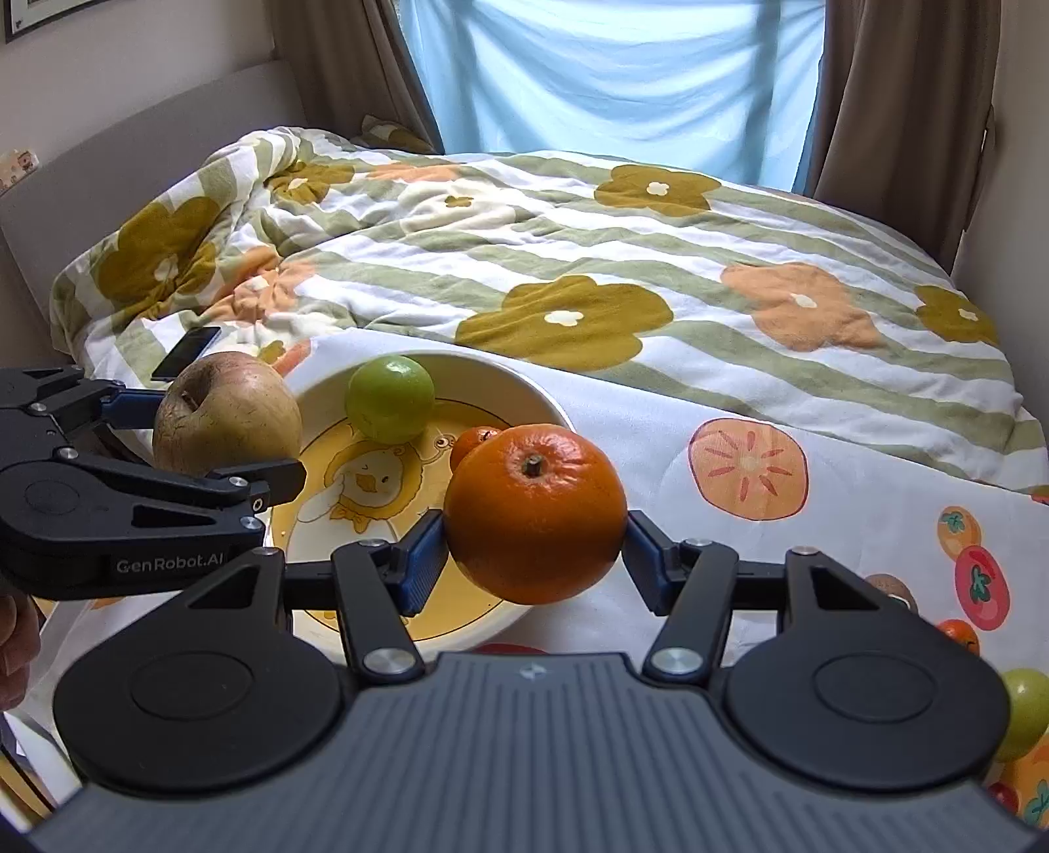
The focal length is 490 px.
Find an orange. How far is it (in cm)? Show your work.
Location: (537, 502)
Edges: (444, 514), (625, 514)
Apparent size = 625 - 444 = 181 px
Real size ≈ 4.7 cm
Depth = focal length × real size / apparent size = 490 × 4.7 / 181 = 12.7 cm
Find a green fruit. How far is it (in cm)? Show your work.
Location: (391, 389)
Edges: (374, 439), (404, 357)
Apparent size = √((404 - 374)² + (439 - 357)²) = 87 px
Real size ≈ 5.0 cm
Depth = focal length × real size / apparent size = 490 × 5.0 / 87 = 28.2 cm
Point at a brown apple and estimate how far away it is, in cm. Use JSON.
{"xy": [227, 410], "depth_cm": 16.2}
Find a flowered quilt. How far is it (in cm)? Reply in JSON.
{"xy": [745, 300], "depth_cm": 70.0}
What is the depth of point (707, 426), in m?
0.300
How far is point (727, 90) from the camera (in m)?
1.105
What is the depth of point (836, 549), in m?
0.230
